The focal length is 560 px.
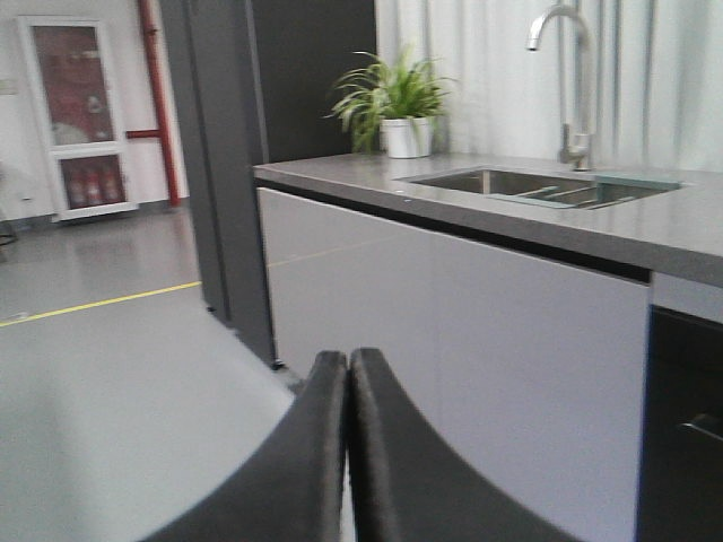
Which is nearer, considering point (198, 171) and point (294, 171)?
point (294, 171)

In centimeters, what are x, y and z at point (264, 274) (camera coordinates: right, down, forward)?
(-31.7, 9.9, 213.6)

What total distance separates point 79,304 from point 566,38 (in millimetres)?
2808

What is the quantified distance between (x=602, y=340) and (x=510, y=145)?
104.4cm

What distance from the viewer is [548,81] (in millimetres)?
1627

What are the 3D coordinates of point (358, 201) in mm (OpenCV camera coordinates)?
(28, -122, 1425)

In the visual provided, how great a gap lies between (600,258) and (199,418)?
1.51 meters

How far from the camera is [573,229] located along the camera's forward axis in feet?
2.87

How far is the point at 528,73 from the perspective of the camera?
5.518ft

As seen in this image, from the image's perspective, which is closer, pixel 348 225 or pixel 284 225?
pixel 348 225

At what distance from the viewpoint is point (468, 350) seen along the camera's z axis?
1156mm

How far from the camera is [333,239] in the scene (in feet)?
5.11

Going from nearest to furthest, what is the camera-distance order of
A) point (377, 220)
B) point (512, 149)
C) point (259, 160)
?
point (377, 220)
point (512, 149)
point (259, 160)

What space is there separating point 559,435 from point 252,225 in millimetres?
1408

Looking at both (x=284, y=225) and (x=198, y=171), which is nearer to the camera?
(x=284, y=225)

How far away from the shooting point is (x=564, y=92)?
1.59 meters

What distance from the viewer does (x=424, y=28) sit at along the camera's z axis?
2.02 m

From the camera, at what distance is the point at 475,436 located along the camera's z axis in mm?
1196

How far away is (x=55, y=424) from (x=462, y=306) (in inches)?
61.92

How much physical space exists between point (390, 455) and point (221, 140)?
7.390ft

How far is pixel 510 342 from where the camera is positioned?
1.04m

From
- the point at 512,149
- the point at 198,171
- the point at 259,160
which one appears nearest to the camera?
the point at 512,149

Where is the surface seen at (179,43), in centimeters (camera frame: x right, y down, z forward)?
(-72.6, -89.0, 242.0)
